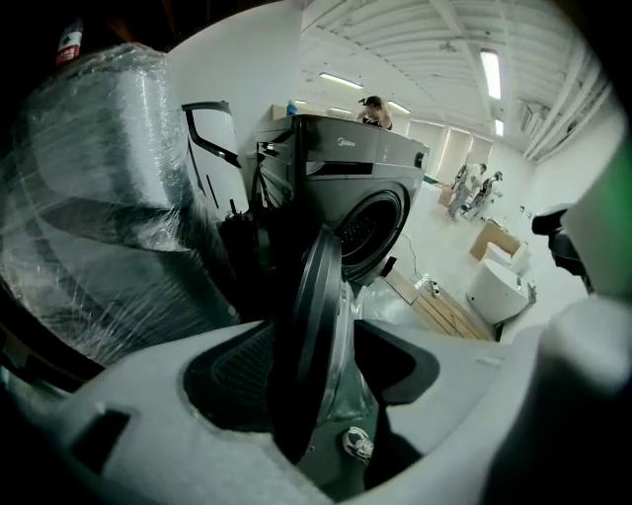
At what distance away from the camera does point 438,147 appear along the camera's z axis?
349.4 cm

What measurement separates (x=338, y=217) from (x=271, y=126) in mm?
345

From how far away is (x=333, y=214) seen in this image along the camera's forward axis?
1.323 feet

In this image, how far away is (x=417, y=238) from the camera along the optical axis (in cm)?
202.6

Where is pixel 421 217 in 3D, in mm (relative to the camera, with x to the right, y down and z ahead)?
(2115, -646, 2622)

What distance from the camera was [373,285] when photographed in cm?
98.5

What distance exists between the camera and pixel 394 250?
175.0 cm

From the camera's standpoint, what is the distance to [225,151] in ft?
2.566

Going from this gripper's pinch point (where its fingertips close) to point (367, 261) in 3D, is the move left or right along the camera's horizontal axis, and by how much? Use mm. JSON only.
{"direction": "right", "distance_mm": 257}

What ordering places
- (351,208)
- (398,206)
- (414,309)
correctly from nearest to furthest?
1. (351,208)
2. (398,206)
3. (414,309)

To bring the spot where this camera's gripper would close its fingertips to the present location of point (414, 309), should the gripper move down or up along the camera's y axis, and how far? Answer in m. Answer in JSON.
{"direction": "down", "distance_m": 0.397}

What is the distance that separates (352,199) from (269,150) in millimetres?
317

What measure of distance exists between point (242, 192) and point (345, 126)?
0.981m

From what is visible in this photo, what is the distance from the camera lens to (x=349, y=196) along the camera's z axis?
38.8 centimetres

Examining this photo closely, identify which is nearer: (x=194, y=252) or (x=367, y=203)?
(x=194, y=252)

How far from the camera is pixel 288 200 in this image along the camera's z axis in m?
0.386

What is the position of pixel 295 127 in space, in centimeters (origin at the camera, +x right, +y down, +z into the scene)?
(-4.1, -24.3, 24.7)

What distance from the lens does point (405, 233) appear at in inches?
82.32

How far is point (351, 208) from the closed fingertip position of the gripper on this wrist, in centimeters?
37.0

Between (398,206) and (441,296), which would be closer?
(398,206)

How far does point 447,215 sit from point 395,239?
12.082 feet

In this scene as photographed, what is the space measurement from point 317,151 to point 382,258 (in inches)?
26.22

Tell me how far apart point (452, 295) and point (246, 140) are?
2.643 metres

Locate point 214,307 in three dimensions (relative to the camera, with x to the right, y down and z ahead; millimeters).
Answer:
(-289, 165, 361)

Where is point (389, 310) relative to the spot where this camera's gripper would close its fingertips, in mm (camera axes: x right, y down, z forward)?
(458, 336, 747)

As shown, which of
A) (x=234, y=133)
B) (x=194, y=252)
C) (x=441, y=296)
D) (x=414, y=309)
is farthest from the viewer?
(x=441, y=296)

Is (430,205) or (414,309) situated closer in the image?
(414,309)
